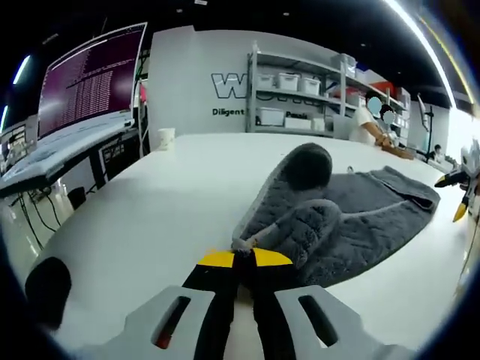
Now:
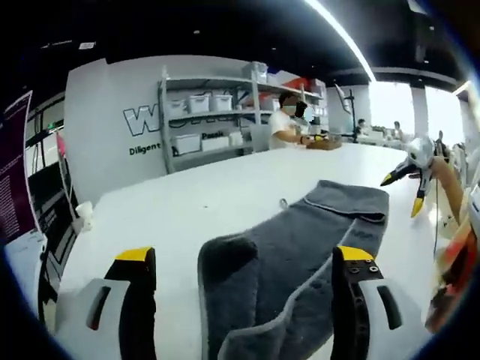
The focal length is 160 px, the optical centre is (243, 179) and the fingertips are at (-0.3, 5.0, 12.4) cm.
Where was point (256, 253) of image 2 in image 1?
[329, 178]
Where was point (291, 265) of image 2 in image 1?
[346, 203]
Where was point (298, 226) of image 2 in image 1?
[359, 185]
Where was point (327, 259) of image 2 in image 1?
[377, 210]
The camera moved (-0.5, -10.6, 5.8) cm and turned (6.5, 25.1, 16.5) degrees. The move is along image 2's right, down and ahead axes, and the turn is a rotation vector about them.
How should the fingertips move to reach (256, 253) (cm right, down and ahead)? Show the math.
Same point in image 1: (329, 178)
Lens distortion: too large to triangulate
Depth by eye: about 23.0 cm
Right of the camera: about 2.0 cm
Down from the camera: about 11.4 cm
Offset = (right, down, depth) - fingertips = (2.0, 11.4, 23.0) - (-0.3, 5.0, 12.4) = (2.3, 6.4, 10.6) cm
Between the fingers? no
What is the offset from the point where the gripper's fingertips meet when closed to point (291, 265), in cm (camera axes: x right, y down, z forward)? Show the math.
Same point in image 1: (346, 203)
Lens distortion: too large to triangulate
Depth by eye: about 22.2 cm
Right of the camera: about 7.7 cm
Down from the camera: about 13.9 cm
Offset = (right, down, depth) - fingertips = (7.7, 13.9, 22.2) - (-0.3, 5.0, 12.4) = (8.0, 8.9, 9.8) cm
Between the fingers? no
